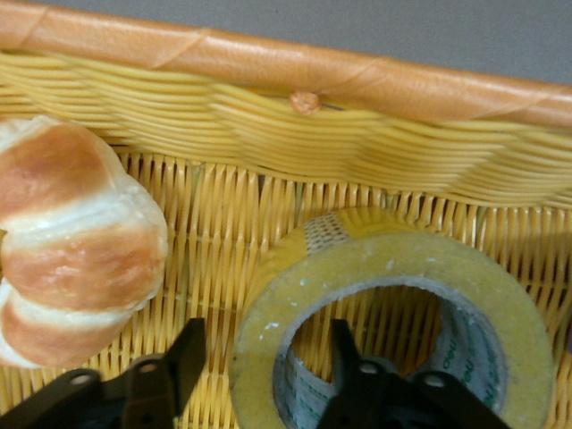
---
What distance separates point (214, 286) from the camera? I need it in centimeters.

16.4

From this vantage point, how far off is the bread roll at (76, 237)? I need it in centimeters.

11.1

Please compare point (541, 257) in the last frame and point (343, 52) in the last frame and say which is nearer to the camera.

point (343, 52) in the last frame

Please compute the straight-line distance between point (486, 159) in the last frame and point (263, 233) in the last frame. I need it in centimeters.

9.3

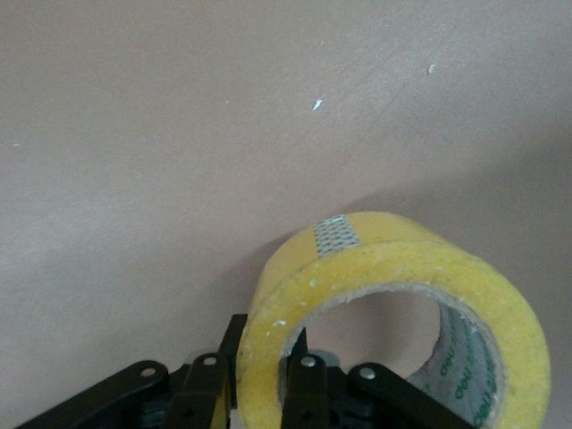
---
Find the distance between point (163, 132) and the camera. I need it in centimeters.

19.3

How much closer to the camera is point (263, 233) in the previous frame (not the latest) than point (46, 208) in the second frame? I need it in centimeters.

3.7

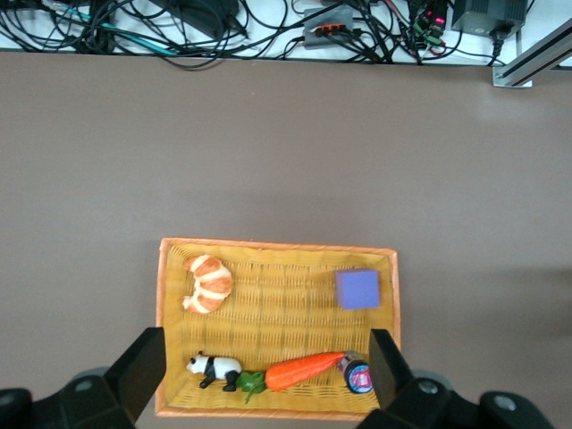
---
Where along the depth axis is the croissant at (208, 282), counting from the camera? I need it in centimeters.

57.5

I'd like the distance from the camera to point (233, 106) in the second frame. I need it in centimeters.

19.3

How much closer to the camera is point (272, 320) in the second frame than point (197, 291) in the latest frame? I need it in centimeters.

46.4

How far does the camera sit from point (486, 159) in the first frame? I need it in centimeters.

11.7

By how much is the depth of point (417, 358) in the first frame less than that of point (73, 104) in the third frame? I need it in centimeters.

46.2

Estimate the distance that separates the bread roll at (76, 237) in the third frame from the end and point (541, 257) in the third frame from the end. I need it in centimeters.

19.3

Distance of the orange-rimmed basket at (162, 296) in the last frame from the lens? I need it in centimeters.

56.0

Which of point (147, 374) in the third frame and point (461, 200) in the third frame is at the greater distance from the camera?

point (461, 200) in the third frame

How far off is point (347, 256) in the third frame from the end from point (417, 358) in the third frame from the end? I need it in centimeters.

9.5

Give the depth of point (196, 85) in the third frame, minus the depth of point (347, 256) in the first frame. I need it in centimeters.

54.0

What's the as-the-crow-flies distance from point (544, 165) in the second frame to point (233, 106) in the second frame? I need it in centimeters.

18.7

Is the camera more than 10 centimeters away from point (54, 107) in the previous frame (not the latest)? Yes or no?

yes

